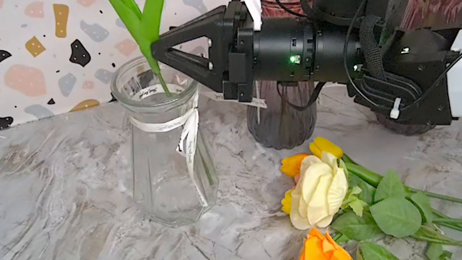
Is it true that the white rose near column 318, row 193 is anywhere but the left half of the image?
yes
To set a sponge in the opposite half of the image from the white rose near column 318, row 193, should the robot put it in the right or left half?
left
